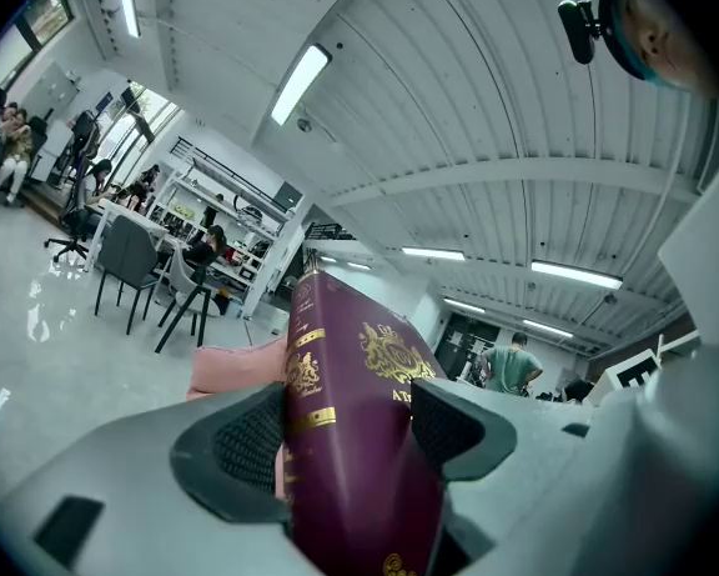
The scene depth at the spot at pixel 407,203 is 2.92 metres.
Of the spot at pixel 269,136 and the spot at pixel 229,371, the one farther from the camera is the spot at pixel 269,136.
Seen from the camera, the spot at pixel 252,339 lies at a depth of 2.32 metres.
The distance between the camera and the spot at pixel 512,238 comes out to 2.34 metres.
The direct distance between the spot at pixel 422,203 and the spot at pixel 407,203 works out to 0.27 metres.
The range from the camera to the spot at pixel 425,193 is 2.51 metres.
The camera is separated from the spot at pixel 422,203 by 2.74 metres.
